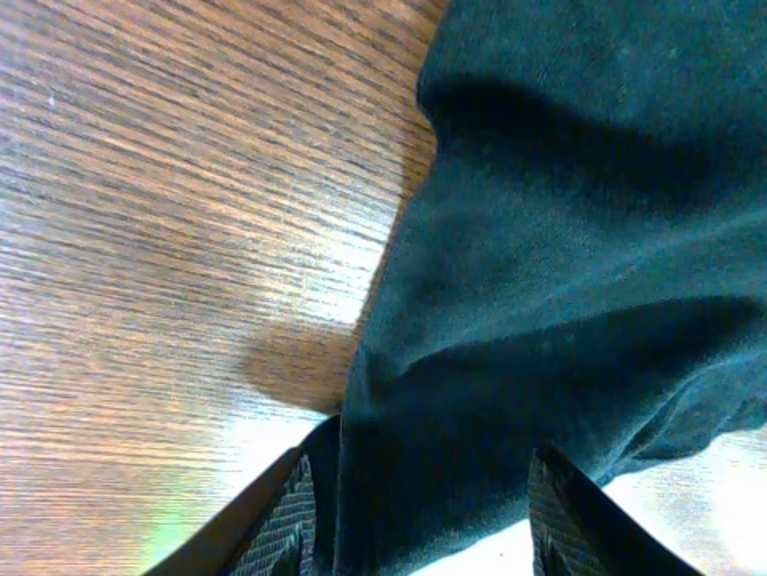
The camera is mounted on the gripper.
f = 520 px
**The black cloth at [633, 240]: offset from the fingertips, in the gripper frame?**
1.6 inches to the right / 1.5 inches up / 0.8 inches forward.

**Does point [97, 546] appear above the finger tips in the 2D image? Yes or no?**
No.

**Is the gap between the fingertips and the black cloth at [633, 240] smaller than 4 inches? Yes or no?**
Yes.

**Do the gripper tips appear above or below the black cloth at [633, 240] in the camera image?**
Below.

